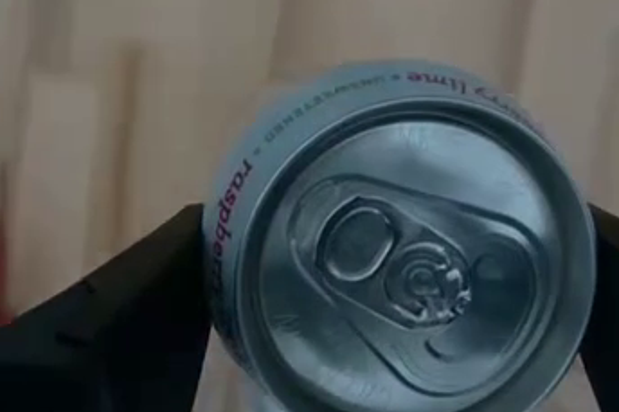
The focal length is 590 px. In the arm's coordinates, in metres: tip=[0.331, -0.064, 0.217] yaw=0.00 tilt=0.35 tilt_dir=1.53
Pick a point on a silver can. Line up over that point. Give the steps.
Silver can: pixel (398, 225)
Going straight down, the gripper lands at: (371, 236)
Gap right in the image ≈ 0.003 m
Gap up in the image ≈ 0.005 m
Image right, in the arm's axes = (cos(yaw), sin(yaw)) = (cos(0.00), sin(0.00)) = (1.000, 0.000)
Image up, in the arm's axes = (-sin(yaw), cos(yaw)) = (0.000, 1.000)
Move = gap right × image right + gap up × image up = 0.003 × (1.000, 0.000) + 0.005 × (0.000, 1.000) = (0.003, 0.005) m
Target = tip + move = (0.331, -0.064) + (0.003, 0.005) = (0.334, -0.059) m
Length of the move = √(0.003² + 0.005²) = 0.006 m
Lined up to begin with (within 0.02 m)? 0.006 < 0.02, so yes
